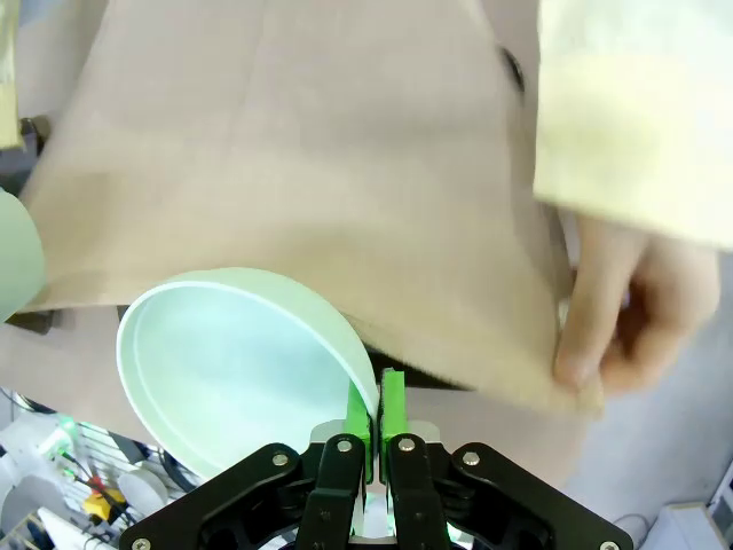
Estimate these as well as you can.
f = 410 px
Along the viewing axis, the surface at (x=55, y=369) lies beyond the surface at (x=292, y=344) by 13.1 inches.
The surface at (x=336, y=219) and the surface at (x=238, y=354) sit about 6.9 inches from each other.
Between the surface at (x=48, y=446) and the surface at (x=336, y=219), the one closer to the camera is the surface at (x=336, y=219).
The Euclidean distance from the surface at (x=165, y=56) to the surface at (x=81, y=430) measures 30.9 inches.
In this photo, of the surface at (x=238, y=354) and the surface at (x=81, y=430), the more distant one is the surface at (x=81, y=430).
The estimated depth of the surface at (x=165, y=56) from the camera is 13.2 inches.
